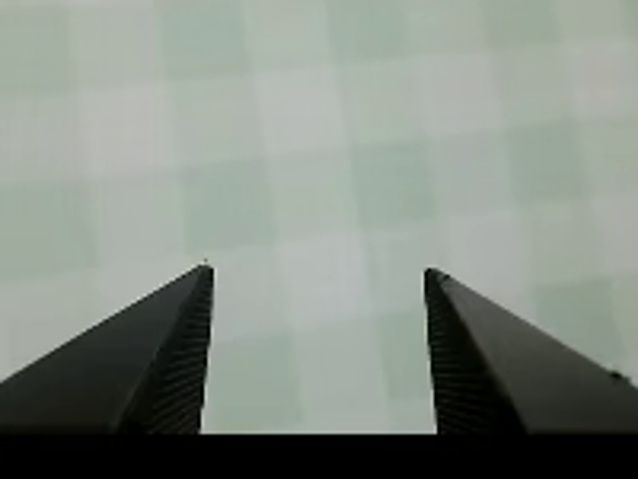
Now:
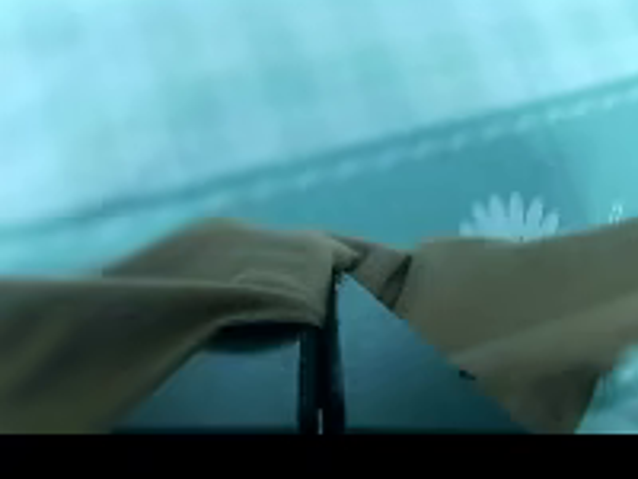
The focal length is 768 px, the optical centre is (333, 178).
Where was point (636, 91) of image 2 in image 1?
out of view
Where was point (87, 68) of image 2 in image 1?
[268, 246]
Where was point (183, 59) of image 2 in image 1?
[413, 237]
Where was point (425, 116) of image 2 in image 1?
out of view
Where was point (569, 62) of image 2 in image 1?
out of view
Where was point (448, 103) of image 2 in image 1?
out of view
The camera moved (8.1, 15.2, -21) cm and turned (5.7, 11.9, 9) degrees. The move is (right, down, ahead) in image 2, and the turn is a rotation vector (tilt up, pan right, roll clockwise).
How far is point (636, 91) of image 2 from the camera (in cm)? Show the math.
Match in image 1: out of view, so can't triangulate
Depth ~ 71.5 cm
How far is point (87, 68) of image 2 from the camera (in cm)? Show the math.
Match in image 1: (268, 246)
Lens distortion: small
Without the rotation = (268, 246) rotated by (-5.7, -11.9, -9) degrees = (119, 351)
Parallax in y = 351 - 68 = 283 px
Pixels from centre = 351 - 178 = 173 px
Depth = (focal length * move down - pixels from centre * move ahead) / parallax = (768 * 15.2 - 173 * (-21)) / 283 = (11673.6 - (-3633)) / 283 = 15306.6 / 283 = 54.1 cm
